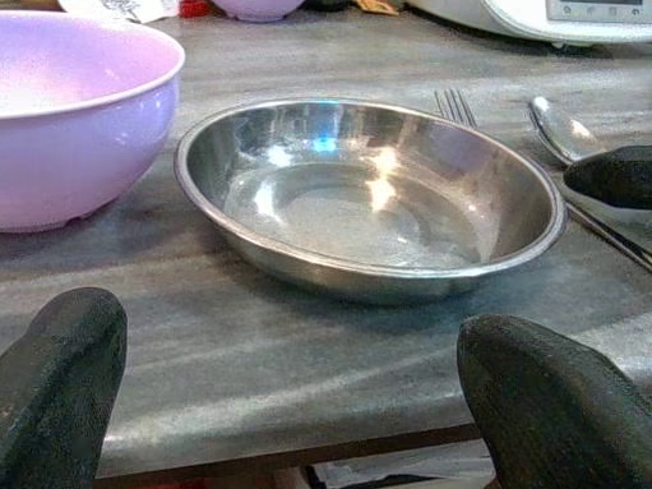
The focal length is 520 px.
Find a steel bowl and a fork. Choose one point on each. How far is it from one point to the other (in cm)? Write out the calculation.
Steel bowl: pixel (355, 198), depth ≈ 24.6 cm
Fork: pixel (452, 105), depth ≈ 37.3 cm
Gap in the image plane ≈ 13.1 cm
Depth gap = 37.3 - 24.6 = 12.7 cm
Straight-line distance = √(gap in the image plane² + depth gap²) = √(13.1² + 12.7²) = 18.2 cm
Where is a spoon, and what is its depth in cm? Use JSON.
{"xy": [622, 178], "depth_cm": 22.4}
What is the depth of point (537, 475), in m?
0.07
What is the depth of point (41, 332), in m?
0.08
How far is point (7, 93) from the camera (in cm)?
25.0
